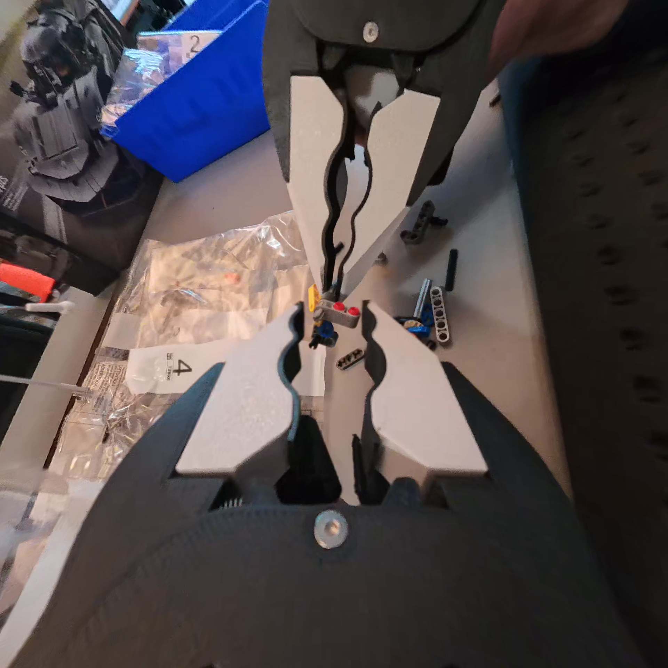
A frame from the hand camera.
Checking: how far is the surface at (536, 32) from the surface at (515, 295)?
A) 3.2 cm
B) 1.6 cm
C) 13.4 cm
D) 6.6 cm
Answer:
C
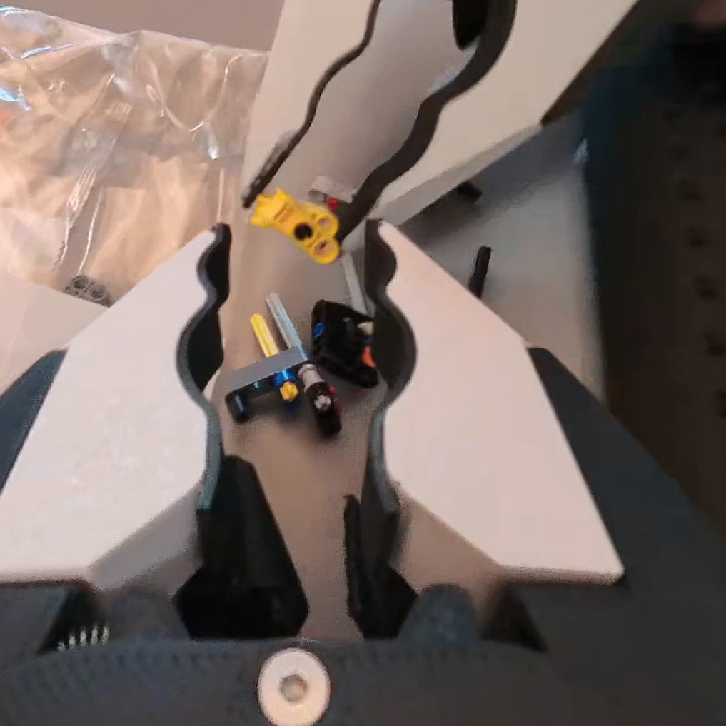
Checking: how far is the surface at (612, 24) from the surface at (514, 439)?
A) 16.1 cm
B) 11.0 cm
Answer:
B
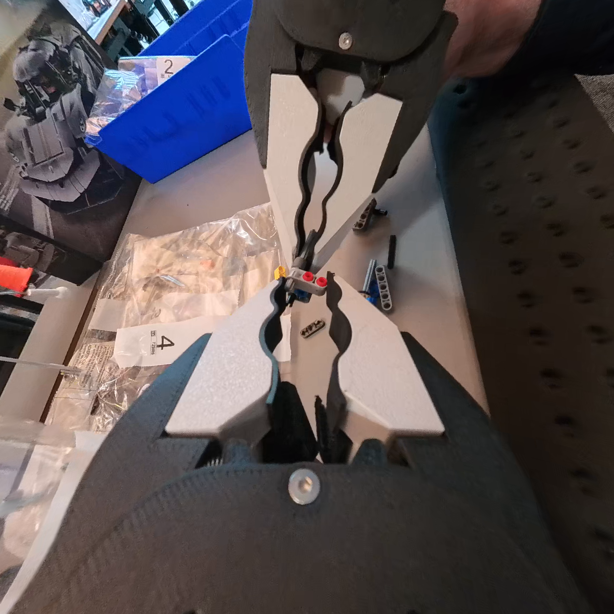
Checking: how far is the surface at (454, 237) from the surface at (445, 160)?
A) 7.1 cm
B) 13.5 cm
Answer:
A
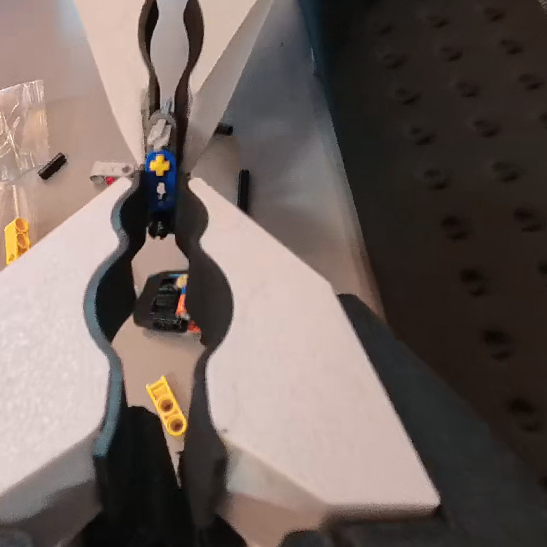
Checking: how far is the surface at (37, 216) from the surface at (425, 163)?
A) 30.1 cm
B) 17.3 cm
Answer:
B
